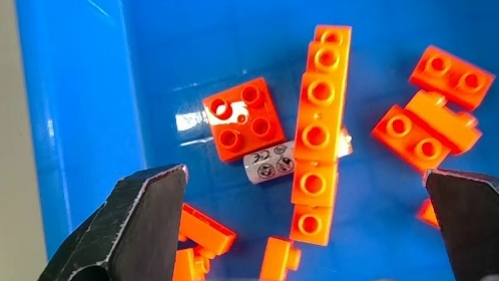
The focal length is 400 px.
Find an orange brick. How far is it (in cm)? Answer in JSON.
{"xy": [242, 119], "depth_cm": 17.8}
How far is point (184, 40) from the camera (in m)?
0.193
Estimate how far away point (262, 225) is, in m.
0.178
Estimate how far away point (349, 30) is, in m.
0.164
